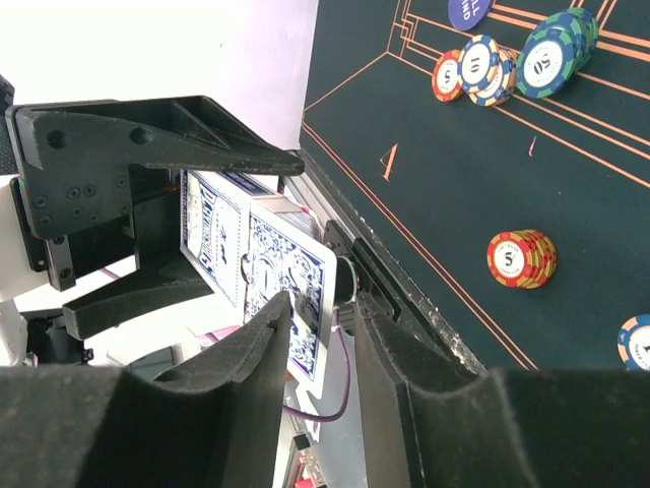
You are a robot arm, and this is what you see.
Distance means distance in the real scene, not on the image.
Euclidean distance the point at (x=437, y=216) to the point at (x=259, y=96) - 15.9 inches.
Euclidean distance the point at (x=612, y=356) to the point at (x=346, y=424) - 18.4 inches.
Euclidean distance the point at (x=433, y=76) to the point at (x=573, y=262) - 7.8 inches.
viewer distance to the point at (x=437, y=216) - 15.1 inches.
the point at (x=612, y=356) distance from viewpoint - 9.8 inches.
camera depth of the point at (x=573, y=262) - 10.4 inches.
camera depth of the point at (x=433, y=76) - 13.9 inches.
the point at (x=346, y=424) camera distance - 25.1 inches.
